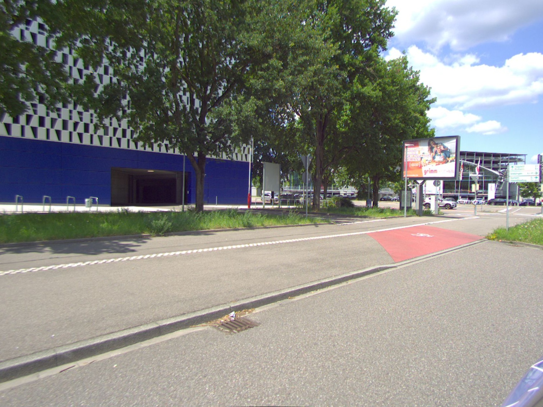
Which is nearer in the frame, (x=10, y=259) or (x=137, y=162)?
(x=10, y=259)

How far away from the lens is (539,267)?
7.67 meters

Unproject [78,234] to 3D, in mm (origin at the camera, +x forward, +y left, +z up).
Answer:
(9200, 5266, -811)

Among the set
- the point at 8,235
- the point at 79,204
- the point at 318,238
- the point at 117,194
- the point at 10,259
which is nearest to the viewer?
the point at 10,259

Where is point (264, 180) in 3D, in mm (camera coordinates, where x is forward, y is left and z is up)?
(29964, 653, 1987)

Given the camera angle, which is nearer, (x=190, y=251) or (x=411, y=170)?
(x=190, y=251)

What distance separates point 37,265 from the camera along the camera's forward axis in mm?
6125

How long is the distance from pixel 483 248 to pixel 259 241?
7187 mm

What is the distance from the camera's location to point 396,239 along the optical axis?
38.1ft

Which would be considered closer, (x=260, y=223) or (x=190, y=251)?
(x=190, y=251)

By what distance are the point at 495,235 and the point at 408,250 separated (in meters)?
6.40

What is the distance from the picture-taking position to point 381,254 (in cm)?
889

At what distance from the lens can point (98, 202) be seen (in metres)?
26.2

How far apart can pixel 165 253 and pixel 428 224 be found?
14.2m

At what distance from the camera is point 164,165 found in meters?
30.3

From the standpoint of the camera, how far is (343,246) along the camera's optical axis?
966 centimetres

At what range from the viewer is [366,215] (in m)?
20.8

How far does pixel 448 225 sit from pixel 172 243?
14.1 metres

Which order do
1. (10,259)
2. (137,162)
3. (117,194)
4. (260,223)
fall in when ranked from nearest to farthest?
(10,259)
(260,223)
(137,162)
(117,194)

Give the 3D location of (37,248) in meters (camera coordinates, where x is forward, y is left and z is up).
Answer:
(7.61, 5.28, -0.97)

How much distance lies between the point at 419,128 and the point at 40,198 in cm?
3141

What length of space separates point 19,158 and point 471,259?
26.1m

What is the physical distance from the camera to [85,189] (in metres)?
25.4
